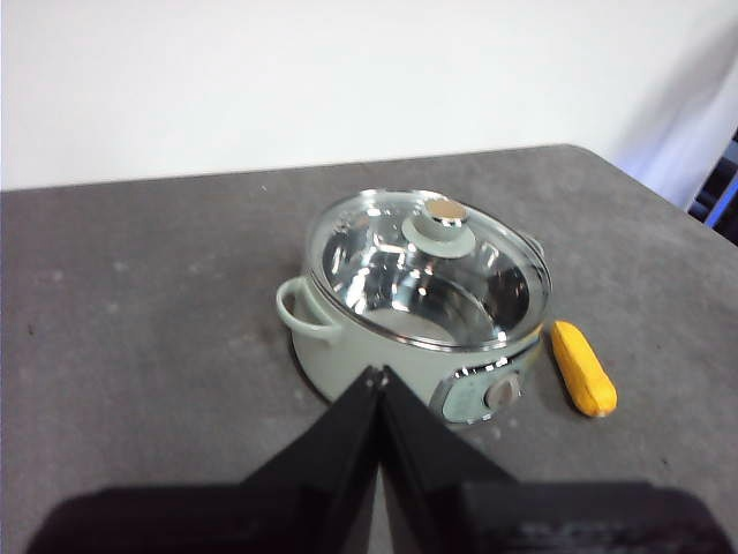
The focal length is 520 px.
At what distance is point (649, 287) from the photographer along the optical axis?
771 mm

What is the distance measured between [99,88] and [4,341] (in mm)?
345

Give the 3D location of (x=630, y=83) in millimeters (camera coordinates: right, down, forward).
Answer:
(553, -426, 1153)

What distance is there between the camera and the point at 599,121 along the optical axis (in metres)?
1.189

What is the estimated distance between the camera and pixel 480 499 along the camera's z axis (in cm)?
5.5

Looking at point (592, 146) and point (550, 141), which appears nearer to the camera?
point (550, 141)

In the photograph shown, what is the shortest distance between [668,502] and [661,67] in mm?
1351

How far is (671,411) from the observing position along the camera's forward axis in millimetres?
590

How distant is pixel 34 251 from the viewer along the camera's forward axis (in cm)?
61.1

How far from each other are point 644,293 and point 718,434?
0.237 meters

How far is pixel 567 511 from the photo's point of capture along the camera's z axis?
53mm

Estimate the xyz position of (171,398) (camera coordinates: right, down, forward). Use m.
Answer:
(-0.193, 0.113, 0.492)

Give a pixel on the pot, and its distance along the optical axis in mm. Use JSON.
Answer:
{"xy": [347, 352], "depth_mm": 439}

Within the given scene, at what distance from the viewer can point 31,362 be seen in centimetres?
49.5

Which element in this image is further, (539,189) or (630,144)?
(630,144)

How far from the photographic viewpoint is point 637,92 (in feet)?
3.878

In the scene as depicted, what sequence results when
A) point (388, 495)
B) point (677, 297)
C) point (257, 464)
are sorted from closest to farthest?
point (388, 495) < point (257, 464) < point (677, 297)

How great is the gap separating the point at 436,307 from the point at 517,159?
560 millimetres
